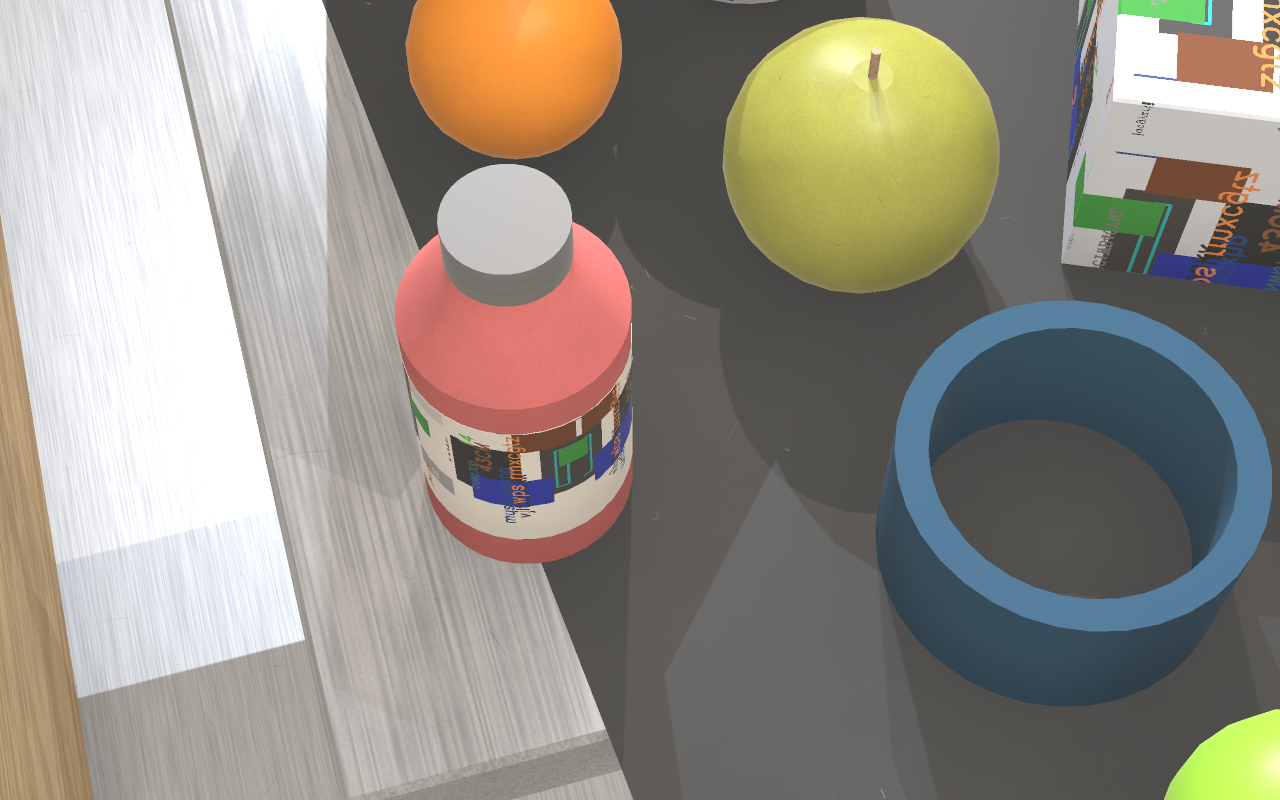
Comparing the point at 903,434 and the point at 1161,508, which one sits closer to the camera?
the point at 903,434

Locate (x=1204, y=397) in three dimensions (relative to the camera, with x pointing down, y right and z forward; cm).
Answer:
(-0.1, 14.2, 52.1)

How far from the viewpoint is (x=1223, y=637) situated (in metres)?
0.538

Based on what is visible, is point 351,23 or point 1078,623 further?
point 351,23

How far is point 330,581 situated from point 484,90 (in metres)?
0.142

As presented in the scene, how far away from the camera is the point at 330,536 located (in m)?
0.553

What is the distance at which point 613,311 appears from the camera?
0.483 metres

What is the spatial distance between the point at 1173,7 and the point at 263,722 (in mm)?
921

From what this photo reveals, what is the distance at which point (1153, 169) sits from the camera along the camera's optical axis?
1.809 ft

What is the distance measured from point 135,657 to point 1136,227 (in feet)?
3.041

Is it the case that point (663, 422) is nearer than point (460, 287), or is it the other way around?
point (460, 287)

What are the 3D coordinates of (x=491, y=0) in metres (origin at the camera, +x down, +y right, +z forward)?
(-0.111, -0.041, 0.571)

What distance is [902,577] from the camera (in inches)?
20.72

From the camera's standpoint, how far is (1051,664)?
0.506 meters

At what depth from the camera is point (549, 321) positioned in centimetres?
46.9

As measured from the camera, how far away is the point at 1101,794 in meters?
0.517

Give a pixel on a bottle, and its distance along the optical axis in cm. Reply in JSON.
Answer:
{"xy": [519, 369], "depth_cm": 47.2}

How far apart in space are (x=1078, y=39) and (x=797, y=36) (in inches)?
4.52
